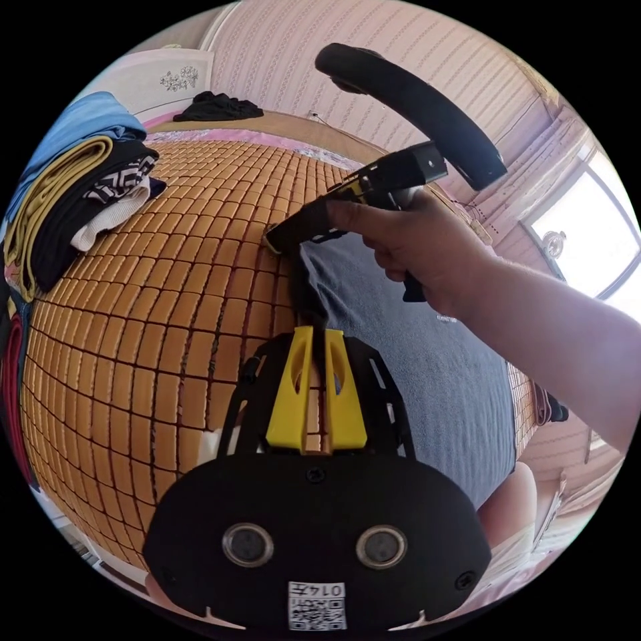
The distance from the camera to the surface at (476, 352) comes out to 32.2 cm.
Relative to the camera, the surface at (360, 264) sits at a depth of 28.2 cm.
The estimated depth of the surface at (336, 157) from the camera is 53.1 cm.
The surface at (271, 479) is at a depth of 4.3 cm.
In the comparison between the surface at (253, 191) and the surface at (184, 211), the closer to the camera is the surface at (184, 211).
